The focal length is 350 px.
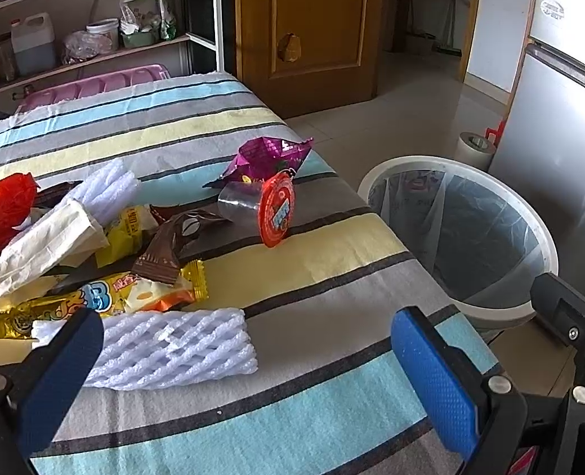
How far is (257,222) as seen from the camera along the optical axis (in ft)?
0.729

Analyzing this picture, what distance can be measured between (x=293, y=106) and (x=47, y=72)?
3.309 feet

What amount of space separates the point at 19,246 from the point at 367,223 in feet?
0.754

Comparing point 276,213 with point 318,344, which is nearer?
point 318,344

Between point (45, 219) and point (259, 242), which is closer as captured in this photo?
point (45, 219)

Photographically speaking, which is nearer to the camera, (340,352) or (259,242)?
(340,352)

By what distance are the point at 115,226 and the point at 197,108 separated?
22.8 cm

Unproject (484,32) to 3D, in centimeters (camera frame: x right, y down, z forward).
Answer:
(142.5, -138.5, 186.3)

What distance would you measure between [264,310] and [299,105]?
138.9cm

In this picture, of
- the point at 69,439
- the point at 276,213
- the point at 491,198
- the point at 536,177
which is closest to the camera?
the point at 69,439

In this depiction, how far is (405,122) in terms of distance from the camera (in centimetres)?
154.2

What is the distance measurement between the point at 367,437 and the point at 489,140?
1.107 metres

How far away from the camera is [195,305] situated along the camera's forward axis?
0.624 ft

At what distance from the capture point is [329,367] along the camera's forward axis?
0.558ft

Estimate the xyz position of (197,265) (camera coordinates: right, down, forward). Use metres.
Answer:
(-0.053, 0.016, 0.190)

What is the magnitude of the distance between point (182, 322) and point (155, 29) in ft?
4.162

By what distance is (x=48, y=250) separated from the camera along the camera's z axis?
15.0 centimetres

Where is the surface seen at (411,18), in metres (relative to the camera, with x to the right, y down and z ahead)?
(1.150, -1.924, 2.555)

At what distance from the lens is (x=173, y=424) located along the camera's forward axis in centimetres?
14.0

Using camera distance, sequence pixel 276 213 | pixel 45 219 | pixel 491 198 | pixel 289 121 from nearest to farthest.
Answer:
pixel 45 219, pixel 276 213, pixel 491 198, pixel 289 121

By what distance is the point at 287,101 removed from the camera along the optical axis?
4.559ft

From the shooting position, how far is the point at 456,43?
2.957m

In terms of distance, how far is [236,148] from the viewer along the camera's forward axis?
1.029 feet
